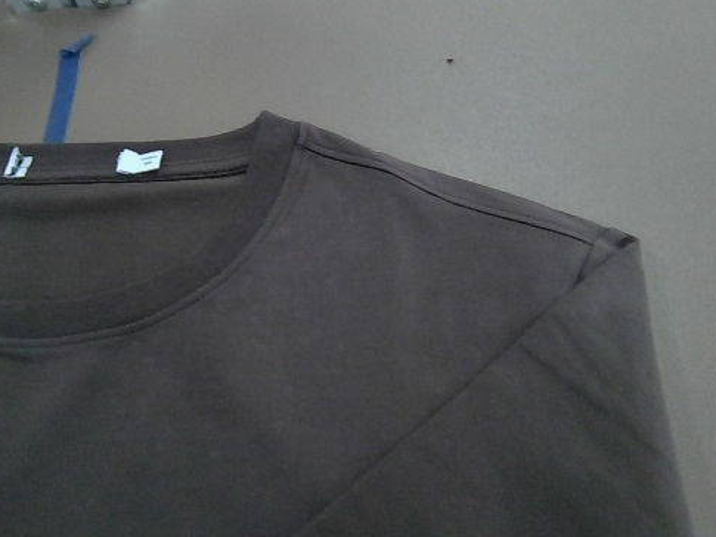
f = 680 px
Question: I want the depth gap: how far behind the surface at (580, 515) is the surface at (8, 160)? Reply in plain English.
Answer: The distance from the camera to the surface at (8, 160) exceeds that to the surface at (580, 515) by 0.07 meters.

Question: Could you figure out which of the surface at (704, 12) and the surface at (418, 242) is farther away? Reply in plain English.
Answer: Out of the surface at (704, 12) and the surface at (418, 242), the one further from the camera is the surface at (704, 12).

Question: does the camera sit more than 0.1 meters from the surface at (326, 415)
Answer yes or no.
Answer: yes

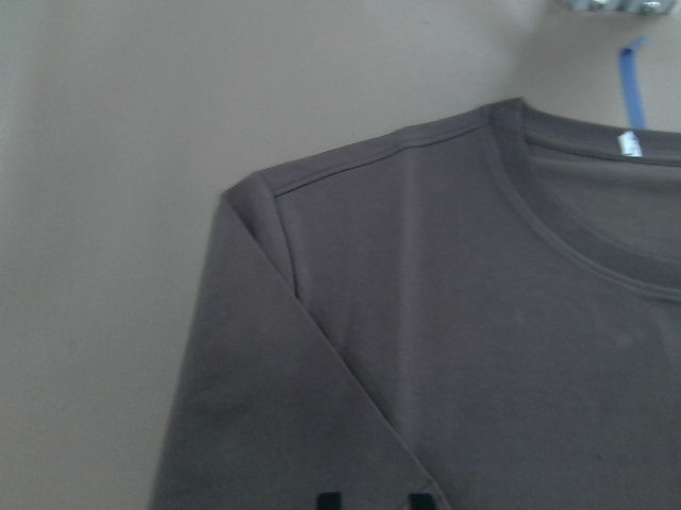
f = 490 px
Question: Could you figure out which of the surface at (671, 407) and the surface at (147, 196) is farther away? Reply in plain English.
Answer: Out of the surface at (671, 407) and the surface at (147, 196), the one further from the camera is the surface at (147, 196).

Question: does the camera sit more than 0.1 meters from the surface at (247, 204)
Answer yes or no.
Answer: yes

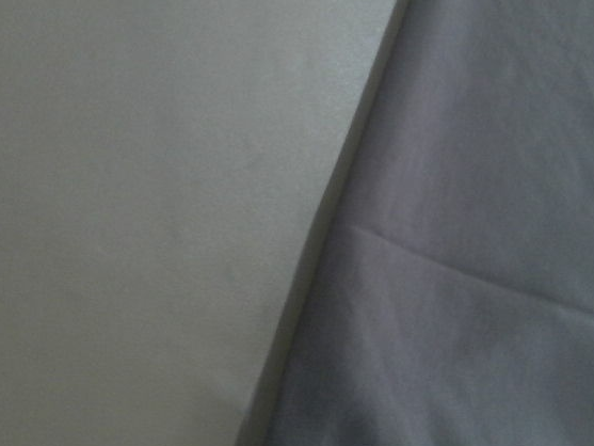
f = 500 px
Question: Could you figure out which of the surface at (531, 290) and the surface at (71, 321) is farther away? Reply in plain English.
Answer: Out of the surface at (531, 290) and the surface at (71, 321), the one further from the camera is the surface at (531, 290).

Question: does the camera sit more than 0.24 meters from the surface at (132, 218)
Answer yes or no.
Answer: no

